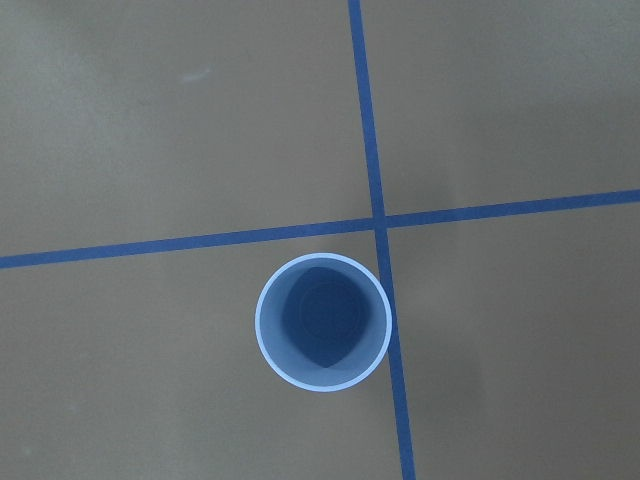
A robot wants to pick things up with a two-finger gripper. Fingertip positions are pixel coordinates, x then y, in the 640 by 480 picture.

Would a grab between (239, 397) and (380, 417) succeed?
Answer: No

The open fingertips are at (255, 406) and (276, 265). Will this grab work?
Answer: No

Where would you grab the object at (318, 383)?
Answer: [[253, 316], [391, 289]]

